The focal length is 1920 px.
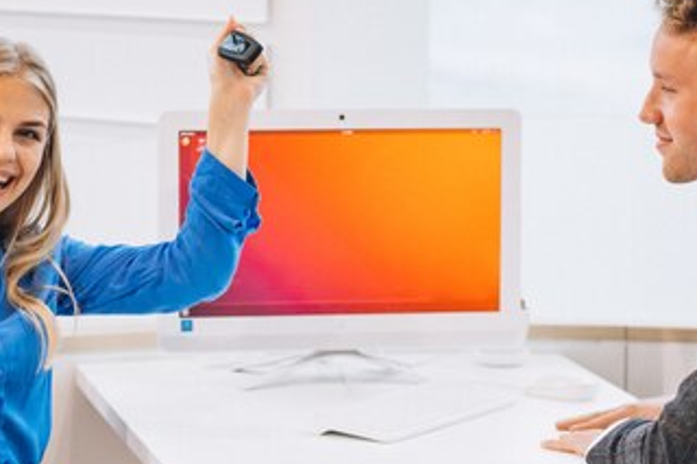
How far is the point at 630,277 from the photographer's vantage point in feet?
11.3

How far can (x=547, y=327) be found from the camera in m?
3.26

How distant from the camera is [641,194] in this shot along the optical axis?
3494mm

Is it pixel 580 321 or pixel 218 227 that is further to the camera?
pixel 580 321

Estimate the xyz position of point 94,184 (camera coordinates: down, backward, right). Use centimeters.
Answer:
(-8, -326, -43)

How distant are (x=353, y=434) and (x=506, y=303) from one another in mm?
505

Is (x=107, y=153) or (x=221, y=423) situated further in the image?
(x=107, y=153)

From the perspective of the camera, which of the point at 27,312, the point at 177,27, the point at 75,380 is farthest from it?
the point at 177,27

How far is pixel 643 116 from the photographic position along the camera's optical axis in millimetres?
2618

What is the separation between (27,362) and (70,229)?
0.73 meters

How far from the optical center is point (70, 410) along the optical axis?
308 cm

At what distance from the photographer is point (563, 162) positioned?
3.53m

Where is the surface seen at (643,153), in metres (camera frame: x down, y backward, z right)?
(-0.14, -3.50, 0.53)

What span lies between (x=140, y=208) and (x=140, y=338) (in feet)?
0.76

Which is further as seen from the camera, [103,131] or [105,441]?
[103,131]

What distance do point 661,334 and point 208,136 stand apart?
90 cm

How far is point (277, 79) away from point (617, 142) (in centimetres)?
99

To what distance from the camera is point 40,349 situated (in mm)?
2562

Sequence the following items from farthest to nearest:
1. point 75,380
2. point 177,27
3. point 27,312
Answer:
point 177,27 > point 75,380 > point 27,312

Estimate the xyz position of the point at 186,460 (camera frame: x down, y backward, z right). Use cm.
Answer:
(30, -251, -21)

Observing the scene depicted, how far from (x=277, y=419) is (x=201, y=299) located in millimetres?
208

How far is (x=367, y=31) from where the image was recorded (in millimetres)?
4218

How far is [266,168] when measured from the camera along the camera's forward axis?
9.83ft
